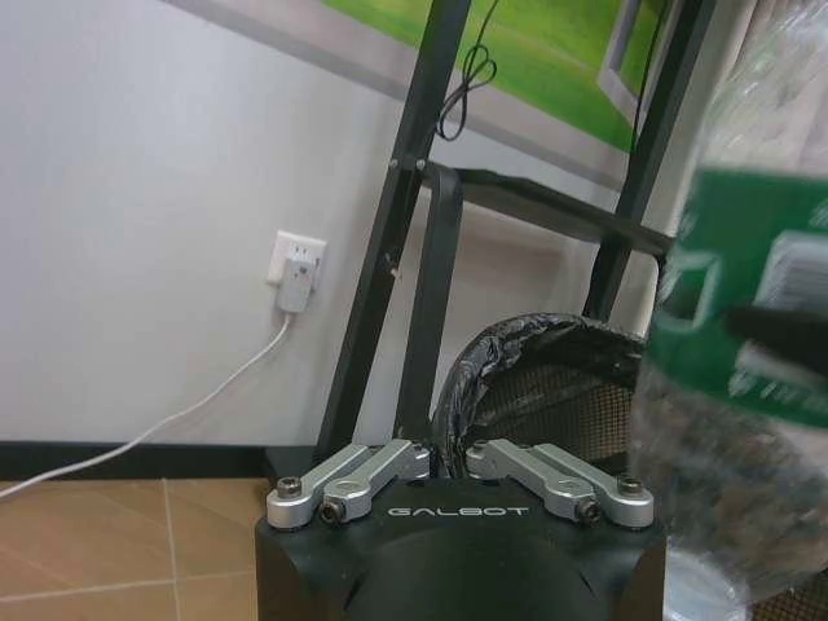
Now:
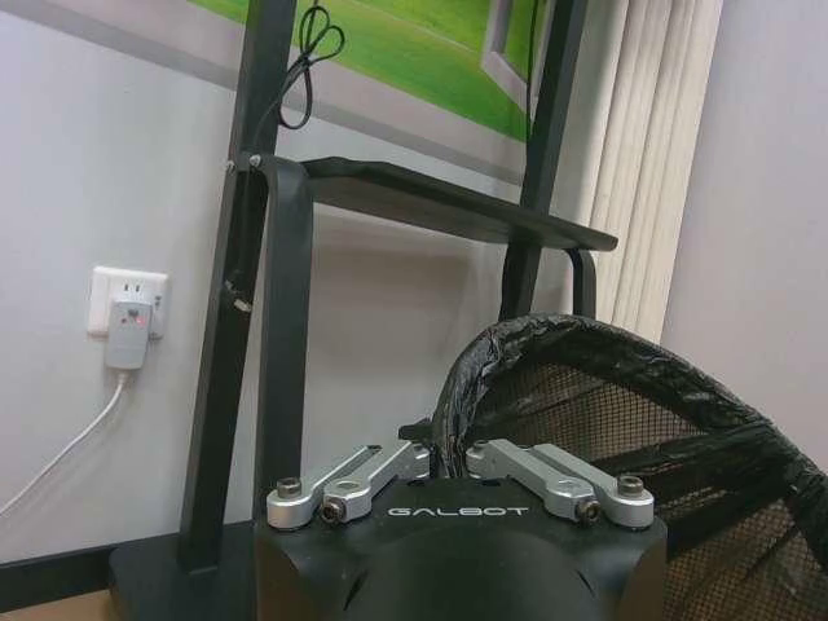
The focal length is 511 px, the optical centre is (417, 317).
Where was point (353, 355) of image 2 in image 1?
[456, 324]
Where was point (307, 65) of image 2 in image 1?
[466, 91]
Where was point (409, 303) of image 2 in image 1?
[507, 286]
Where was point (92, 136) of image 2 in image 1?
[289, 131]
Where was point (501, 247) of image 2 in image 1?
[593, 246]
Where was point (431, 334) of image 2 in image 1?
[522, 314]
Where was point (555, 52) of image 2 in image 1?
[669, 75]
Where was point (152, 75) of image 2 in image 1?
[336, 85]
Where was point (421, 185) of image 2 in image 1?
[547, 196]
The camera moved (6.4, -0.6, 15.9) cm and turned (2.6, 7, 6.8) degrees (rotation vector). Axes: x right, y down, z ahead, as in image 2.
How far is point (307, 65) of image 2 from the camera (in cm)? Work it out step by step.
Same point in image 1: (466, 91)
Lens distortion: small
Corrected for the turn = (466, 91) rotated by (-2.6, -7, -6.8) degrees = (378, 118)
Parallax in x = 378 - 307 = 71 px
Pixels from centre = 378 - 417 = -39 px
Depth = (focal length * move right - pixels from centre * move ahead) / parallax = (511 * 6.4 - (-39) * 15.9) / 71 = (3270.4 - (-620.1)) / 71 = 3890.5 / 71 = 54.8 cm
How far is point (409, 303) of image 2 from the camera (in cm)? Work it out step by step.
Same point in image 1: (507, 286)
Lens distortion: small
Corrected for the turn = (507, 286) rotated by (-2.6, -7, -6.8) degrees = (441, 303)
Parallax in x = 441 - 409 = 32 px
Pixels from centre = 441 - 417 = 24 px
Depth = (focal length * move right - pixels from centre * move ahead) / parallax = (511 * 6.4 - 24 * 15.9) / 32 = (3270.4 - 381.6) / 32 = 2888.8 / 32 = 90.3 cm
